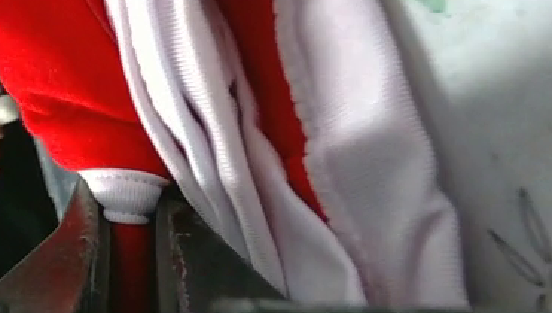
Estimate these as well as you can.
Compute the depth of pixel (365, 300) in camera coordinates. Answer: 89 mm
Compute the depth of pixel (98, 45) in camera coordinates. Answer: 114 mm
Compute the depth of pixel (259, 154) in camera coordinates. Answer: 98 mm
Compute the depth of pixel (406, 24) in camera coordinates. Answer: 75 mm
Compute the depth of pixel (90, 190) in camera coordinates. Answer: 119 mm
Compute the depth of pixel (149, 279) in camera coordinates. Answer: 102 mm
